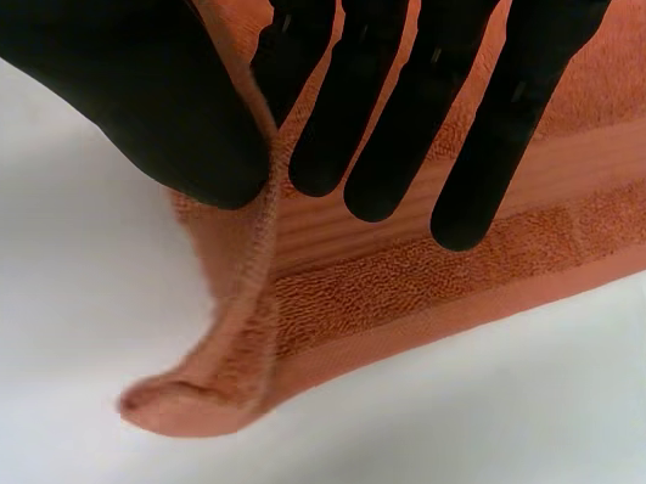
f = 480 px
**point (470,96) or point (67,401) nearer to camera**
point (67,401)

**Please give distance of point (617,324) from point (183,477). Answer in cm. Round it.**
approximately 21 cm

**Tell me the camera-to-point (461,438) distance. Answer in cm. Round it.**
approximately 22 cm

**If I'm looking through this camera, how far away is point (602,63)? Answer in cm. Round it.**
approximately 24 cm

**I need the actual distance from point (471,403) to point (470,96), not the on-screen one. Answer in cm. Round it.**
approximately 14 cm

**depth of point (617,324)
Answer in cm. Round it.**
approximately 23 cm

